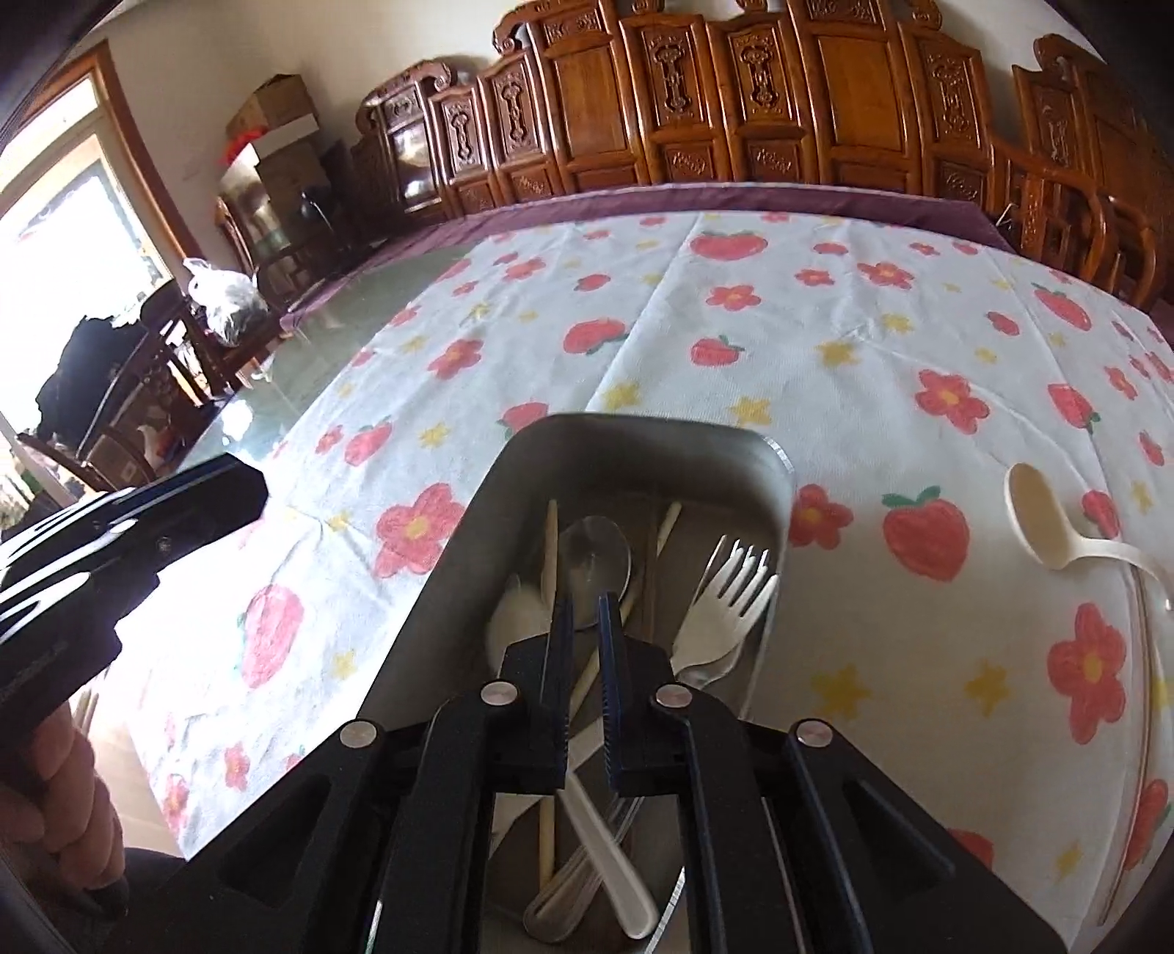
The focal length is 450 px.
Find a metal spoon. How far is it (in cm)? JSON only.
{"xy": [593, 548], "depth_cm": 19.7}
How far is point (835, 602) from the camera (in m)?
0.17
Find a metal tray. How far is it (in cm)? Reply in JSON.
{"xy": [621, 468], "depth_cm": 21.1}
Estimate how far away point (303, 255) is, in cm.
125.1
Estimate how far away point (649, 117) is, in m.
0.84
